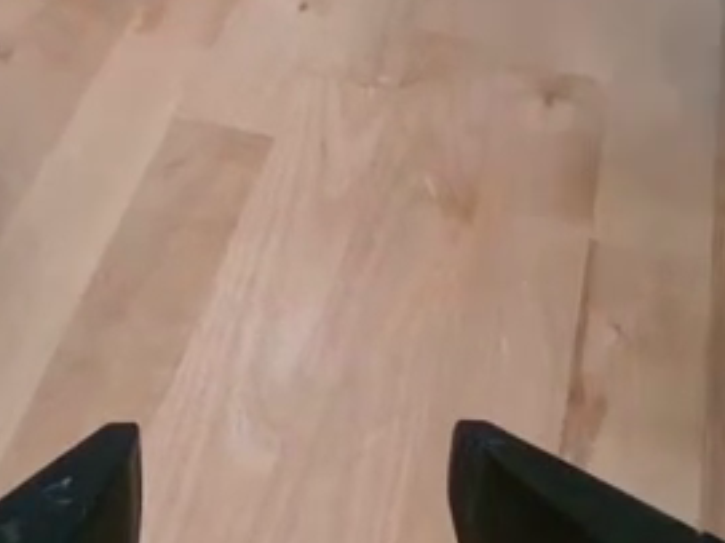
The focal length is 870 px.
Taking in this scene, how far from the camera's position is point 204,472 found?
0.294 metres

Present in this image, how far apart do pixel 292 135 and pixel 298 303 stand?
0.091 m

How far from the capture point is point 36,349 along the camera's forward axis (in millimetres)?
315

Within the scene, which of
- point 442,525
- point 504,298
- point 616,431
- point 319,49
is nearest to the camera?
point 442,525

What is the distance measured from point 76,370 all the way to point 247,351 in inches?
2.55

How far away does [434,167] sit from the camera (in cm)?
38.9

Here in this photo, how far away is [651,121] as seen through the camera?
0.417m

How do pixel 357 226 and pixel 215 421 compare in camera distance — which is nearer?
pixel 215 421

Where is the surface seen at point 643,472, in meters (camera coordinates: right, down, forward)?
(0.094, 0.069, 0.313)

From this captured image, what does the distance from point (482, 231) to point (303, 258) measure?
0.075 m

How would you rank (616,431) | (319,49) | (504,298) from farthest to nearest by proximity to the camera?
(319,49)
(504,298)
(616,431)

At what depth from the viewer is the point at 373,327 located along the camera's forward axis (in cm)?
33.6

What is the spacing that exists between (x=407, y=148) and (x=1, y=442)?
21.3cm

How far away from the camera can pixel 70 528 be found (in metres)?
0.071

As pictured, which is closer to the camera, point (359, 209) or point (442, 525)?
point (442, 525)

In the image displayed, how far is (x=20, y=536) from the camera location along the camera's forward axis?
0.068 metres

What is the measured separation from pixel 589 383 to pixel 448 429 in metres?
0.056

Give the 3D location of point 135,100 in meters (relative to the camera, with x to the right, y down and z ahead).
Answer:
(-0.107, -0.080, 0.399)

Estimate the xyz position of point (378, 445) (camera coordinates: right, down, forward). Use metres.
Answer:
(0.005, 0.061, 0.308)

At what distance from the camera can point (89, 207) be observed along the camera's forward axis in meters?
0.358

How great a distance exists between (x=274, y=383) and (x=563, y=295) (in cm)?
11.9

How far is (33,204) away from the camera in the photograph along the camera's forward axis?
35.6 cm
